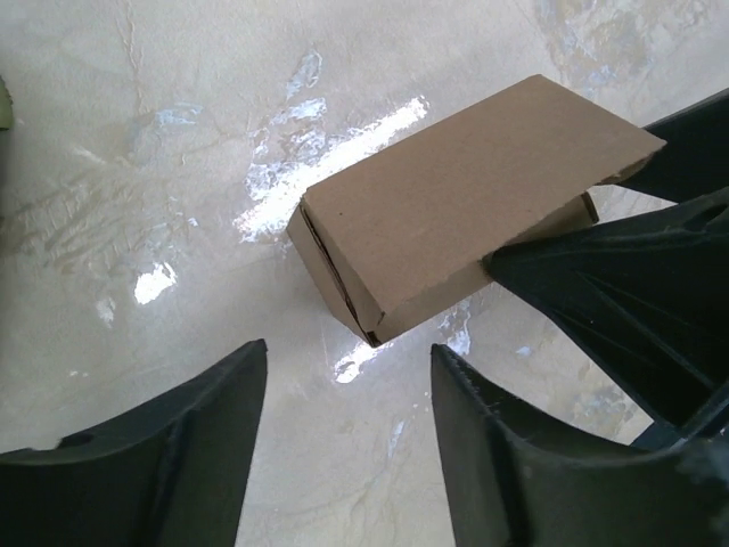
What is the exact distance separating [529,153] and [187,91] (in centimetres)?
18.8

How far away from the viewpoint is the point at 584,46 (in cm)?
29.4

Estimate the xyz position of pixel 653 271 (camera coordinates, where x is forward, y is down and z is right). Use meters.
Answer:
(0.119, -0.001, 0.076)

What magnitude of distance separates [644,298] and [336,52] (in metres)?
0.214

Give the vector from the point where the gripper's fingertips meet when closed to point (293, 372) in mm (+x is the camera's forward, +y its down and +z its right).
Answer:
(110, 31, -38)

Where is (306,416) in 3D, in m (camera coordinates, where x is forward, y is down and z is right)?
(0.261, 0.082, -0.038)

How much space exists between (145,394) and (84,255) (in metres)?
0.081

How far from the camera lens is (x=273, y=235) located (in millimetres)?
253

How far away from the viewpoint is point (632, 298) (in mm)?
129

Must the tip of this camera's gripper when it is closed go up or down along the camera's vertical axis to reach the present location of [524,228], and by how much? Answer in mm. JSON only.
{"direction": "up", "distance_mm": 39}

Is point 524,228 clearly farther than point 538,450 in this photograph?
Yes

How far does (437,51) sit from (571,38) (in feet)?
0.316

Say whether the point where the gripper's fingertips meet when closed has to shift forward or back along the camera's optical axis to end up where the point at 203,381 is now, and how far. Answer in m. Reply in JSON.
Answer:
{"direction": "back", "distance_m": 0.043}

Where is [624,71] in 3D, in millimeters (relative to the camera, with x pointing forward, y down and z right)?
(302, -141, 174)

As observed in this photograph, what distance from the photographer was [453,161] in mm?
154

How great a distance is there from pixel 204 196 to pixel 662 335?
220mm

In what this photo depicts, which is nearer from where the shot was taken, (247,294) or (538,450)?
(538,450)

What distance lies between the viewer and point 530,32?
285mm

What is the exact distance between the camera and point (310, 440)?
262 millimetres

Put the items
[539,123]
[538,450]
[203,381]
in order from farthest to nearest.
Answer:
[539,123] → [203,381] → [538,450]

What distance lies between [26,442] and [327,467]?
16.0 cm

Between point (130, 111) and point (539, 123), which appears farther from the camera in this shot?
point (130, 111)

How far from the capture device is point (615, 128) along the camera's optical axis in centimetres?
14.9

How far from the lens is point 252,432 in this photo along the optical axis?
0.414 ft

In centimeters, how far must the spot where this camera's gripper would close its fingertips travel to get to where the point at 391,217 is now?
4.6

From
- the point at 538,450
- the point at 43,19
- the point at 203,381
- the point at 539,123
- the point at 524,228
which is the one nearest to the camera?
the point at 538,450

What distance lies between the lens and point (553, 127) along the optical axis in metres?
0.155
